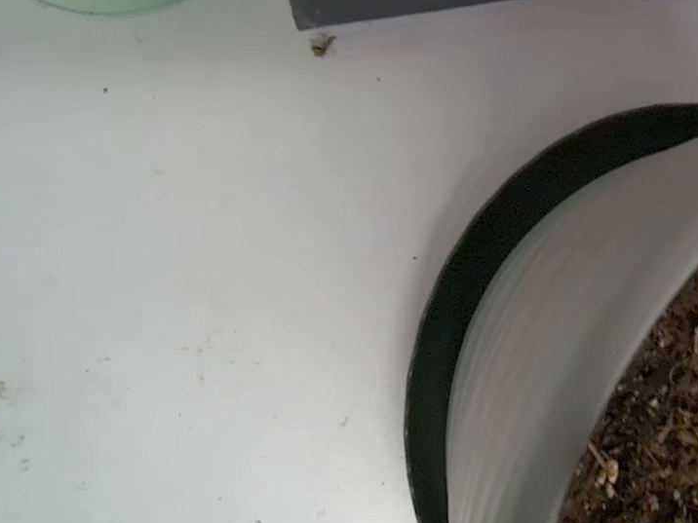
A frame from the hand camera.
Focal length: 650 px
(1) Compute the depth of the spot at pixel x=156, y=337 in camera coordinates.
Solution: Approx. 10.9 in
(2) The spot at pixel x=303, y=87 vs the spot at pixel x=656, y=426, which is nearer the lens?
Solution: The spot at pixel x=656, y=426
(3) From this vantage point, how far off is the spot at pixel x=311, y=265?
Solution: Approx. 10.6 in
